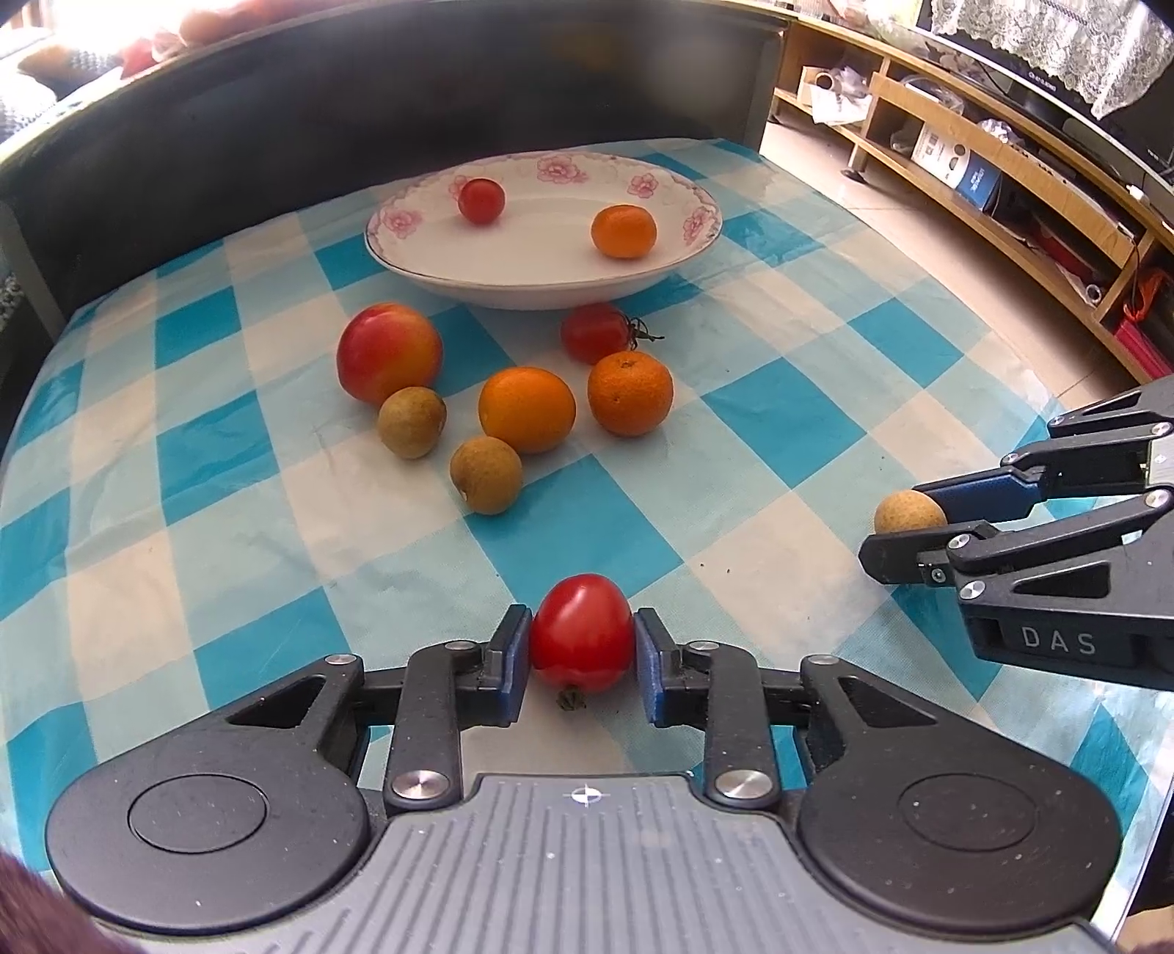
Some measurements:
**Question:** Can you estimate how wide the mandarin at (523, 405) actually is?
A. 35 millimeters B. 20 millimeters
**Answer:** A.

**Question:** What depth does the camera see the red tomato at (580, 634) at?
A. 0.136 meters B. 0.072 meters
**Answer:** A.

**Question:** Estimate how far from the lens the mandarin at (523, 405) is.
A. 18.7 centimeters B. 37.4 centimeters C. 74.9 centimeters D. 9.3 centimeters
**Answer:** A.

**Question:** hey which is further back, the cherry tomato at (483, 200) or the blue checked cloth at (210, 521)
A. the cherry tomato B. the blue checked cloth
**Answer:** A.

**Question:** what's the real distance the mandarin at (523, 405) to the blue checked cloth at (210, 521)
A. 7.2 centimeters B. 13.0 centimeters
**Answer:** B.

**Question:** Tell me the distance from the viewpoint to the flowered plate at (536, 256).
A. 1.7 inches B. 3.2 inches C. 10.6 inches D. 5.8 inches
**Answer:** C.

